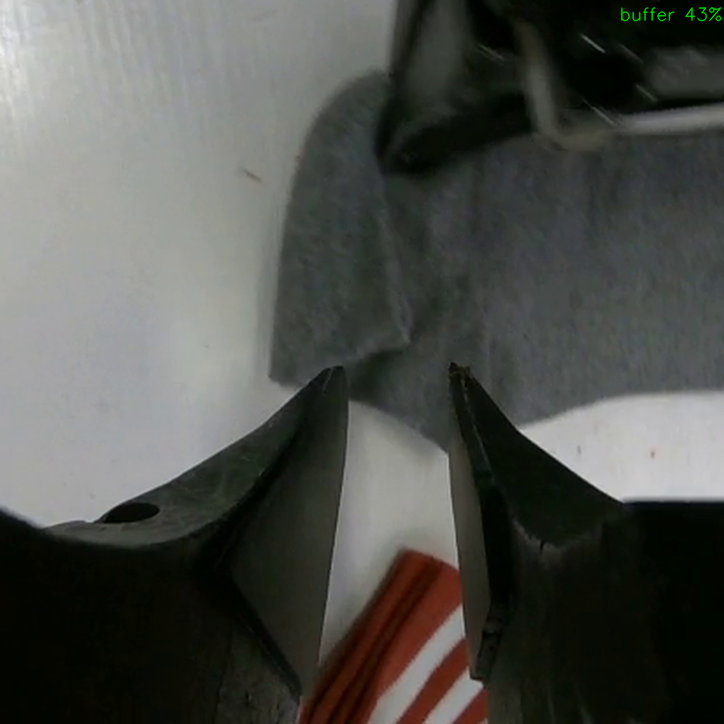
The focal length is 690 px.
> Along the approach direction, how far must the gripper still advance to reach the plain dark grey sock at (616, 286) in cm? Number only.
6.8
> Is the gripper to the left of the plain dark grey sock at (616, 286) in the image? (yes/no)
yes
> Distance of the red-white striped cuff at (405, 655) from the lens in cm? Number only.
21.4
